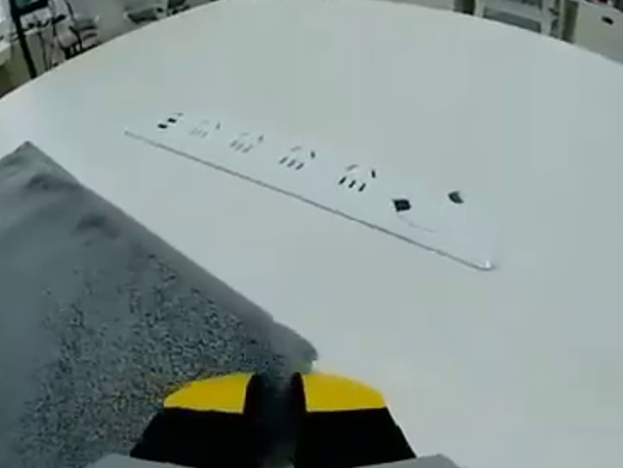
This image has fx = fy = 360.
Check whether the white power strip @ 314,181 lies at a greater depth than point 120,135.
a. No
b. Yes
a. No

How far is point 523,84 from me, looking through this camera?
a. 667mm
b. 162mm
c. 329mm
c. 329mm

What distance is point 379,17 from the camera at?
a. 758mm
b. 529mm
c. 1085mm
b. 529mm

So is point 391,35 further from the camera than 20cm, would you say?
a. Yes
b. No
a. Yes

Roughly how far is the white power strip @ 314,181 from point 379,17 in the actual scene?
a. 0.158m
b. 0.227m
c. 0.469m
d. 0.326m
c. 0.469m

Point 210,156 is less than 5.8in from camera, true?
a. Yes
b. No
b. No

